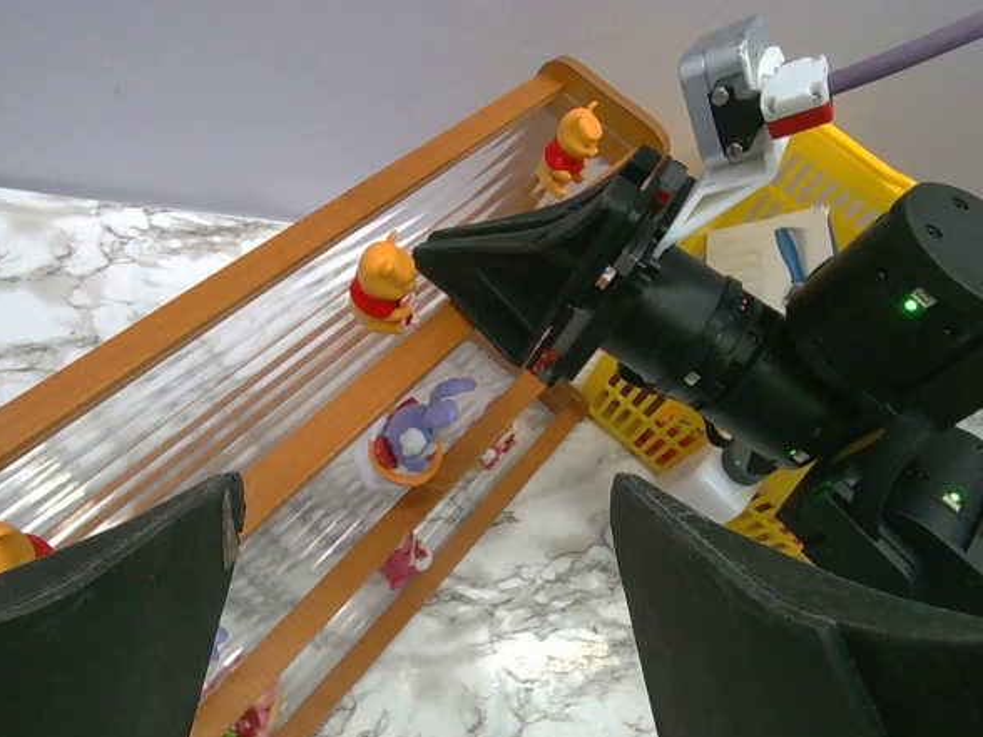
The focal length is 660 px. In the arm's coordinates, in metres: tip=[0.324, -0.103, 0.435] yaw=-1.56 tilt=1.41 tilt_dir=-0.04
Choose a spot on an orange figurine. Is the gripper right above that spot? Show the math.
Orange figurine: pixel (579, 132)
Going straight down, the gripper lands at: (289, 700)
Offset right in the picture ~ 0.105 m
Offset up in the picture ~ 0.265 m
Picture right, in the arm's axes = (cos(yaw), sin(yaw)) = (cos(-1.56), sin(-1.56)) = (0.011, -1.000)
Picture up, in the arm's axes = (-sin(yaw), cos(yaw)) = (1.000, 0.011)
Move = offset right * picture right + offset up * picture up = 0.105 * (0.011, -1.000) + 0.265 * (1.000, 0.011) = (0.266, -0.102) m
New position = tip + move = (0.324, -0.103) + (0.266, -0.102) = (0.590, -0.205) m
Distance to move = sqrt(0.266**2 + (-0.102)**2) = 0.285 m
Lined up (within 0.02 m)? 0.285 >= 0.02, so no
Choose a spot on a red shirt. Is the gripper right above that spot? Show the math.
Red shirt: pixel (557, 157)
Going straight down, the gripper lands at: (289, 700)
Offset right in the picture ~ 0.100 m
Offset up in the picture ~ 0.265 m
Picture right, in the arm's axes = (cos(yaw), sin(yaw)) = (cos(-1.56), sin(-1.56)) = (0.011, -1.000)
Picture up, in the arm's axes = (-sin(yaw), cos(yaw)) = (1.000, 0.011)
Move = offset right * picture right + offset up * picture up = 0.100 * (0.011, -1.000) + 0.265 * (1.000, 0.011) = (0.266, -0.097) m
New position = tip + move = (0.324, -0.103) + (0.266, -0.097) = (0.590, -0.200) m
Distance to move = sqrt(0.266**2 + (-0.097)**2) = 0.283 m
Lined up (within 0.02 m)? 0.283 >= 0.02, so no
